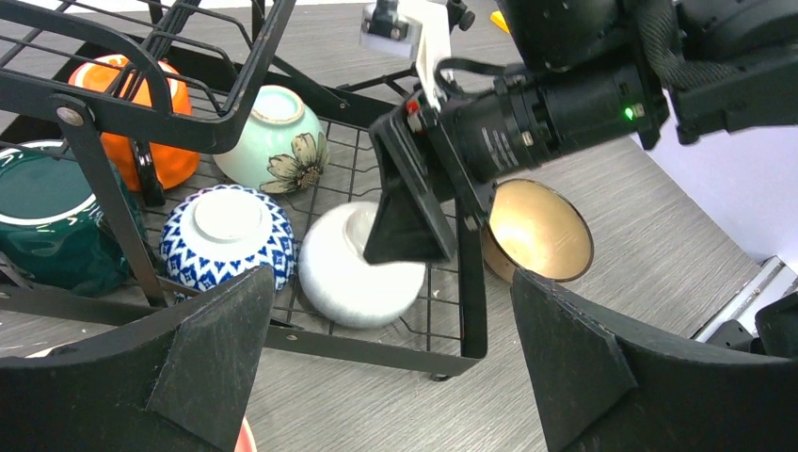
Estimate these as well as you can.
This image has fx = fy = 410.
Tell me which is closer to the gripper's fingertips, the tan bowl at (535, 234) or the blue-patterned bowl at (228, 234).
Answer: the blue-patterned bowl
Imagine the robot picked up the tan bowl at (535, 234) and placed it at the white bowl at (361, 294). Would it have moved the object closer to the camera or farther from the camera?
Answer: closer
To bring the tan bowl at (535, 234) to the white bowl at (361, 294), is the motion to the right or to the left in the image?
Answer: left
